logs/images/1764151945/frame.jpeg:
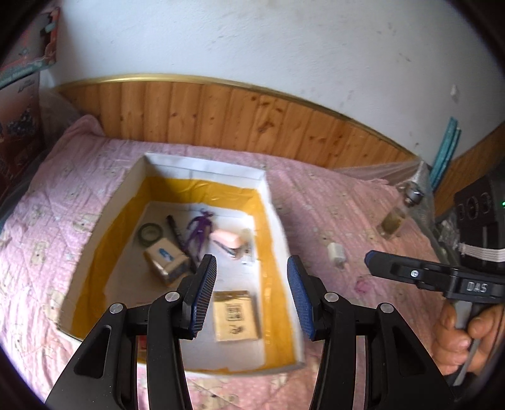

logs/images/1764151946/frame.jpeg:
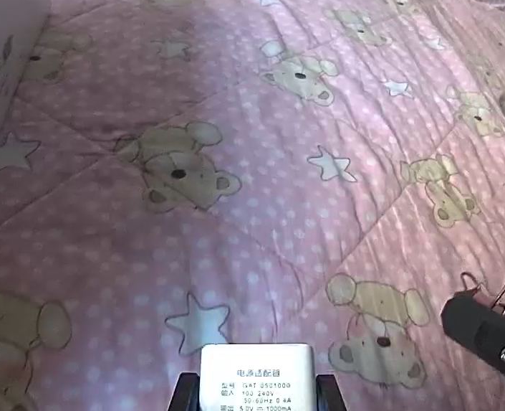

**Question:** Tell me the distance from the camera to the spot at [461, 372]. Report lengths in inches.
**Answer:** 7.9 in.

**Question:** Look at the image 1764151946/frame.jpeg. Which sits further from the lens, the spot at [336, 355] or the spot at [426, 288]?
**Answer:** The spot at [426, 288].

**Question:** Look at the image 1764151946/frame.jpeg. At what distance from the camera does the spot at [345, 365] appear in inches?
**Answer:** 7.3 in.

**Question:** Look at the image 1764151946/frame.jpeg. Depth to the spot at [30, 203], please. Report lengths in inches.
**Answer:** 7.3 in.

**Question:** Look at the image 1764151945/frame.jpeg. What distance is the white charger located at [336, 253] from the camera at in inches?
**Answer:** 14.7 in.

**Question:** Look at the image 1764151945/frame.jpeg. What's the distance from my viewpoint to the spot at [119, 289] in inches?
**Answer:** 9.0 in.

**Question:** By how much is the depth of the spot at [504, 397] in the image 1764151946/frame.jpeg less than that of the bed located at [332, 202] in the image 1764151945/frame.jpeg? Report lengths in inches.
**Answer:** 13.8 in.

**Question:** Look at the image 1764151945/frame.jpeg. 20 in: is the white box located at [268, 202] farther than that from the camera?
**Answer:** No.

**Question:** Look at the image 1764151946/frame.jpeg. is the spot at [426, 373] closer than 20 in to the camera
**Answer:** Yes.

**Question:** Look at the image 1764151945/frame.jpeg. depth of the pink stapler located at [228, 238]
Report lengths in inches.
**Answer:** 12.4 in.

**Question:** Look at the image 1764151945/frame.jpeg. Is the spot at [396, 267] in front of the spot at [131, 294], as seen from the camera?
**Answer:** Yes.

